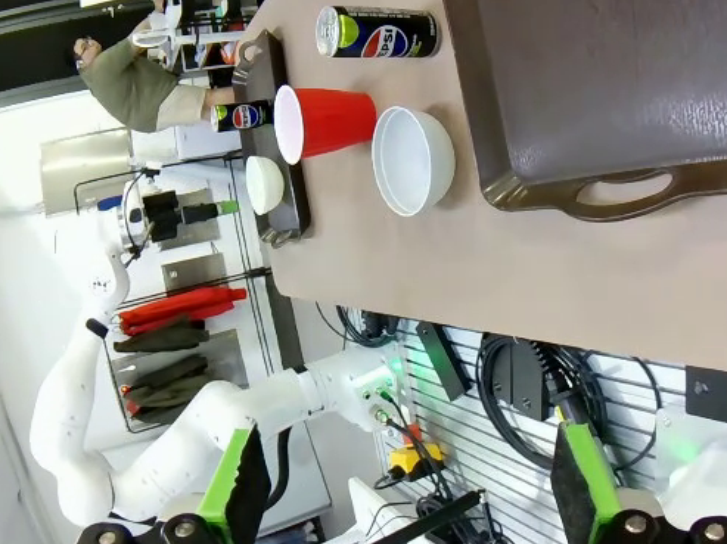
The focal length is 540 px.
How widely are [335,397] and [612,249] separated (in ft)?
2.517

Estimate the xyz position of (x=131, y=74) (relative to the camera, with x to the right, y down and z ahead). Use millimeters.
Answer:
(-1382, -1168, 2832)

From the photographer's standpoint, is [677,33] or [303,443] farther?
[303,443]

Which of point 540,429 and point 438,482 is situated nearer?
point 540,429

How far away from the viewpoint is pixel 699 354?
1.050ft

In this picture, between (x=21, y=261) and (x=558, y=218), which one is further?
(x=21, y=261)

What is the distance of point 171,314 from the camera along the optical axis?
384.1cm

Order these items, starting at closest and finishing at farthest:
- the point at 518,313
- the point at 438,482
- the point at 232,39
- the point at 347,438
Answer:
the point at 518,313 → the point at 438,482 → the point at 232,39 → the point at 347,438

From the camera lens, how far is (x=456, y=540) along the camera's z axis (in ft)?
3.198

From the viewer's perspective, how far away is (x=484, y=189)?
1.500 ft

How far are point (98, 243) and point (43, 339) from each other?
322.5 centimetres

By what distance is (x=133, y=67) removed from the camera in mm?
2814

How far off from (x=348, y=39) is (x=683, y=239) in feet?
1.095

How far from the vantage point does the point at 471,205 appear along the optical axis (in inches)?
20.73

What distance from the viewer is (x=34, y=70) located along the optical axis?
328.2cm

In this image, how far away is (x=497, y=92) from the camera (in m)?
0.445

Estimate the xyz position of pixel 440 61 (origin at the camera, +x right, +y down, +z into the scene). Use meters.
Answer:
(0.076, -0.216, 0.515)

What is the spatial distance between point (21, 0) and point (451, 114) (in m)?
4.219

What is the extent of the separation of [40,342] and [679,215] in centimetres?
408.6

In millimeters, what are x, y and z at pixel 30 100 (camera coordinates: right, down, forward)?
(-2473, -1265, 3288)

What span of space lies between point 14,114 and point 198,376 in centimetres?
250.0

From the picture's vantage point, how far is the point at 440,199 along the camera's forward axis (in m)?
0.572

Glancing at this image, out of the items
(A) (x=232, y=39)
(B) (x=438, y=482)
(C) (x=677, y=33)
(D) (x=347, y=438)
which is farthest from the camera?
(D) (x=347, y=438)
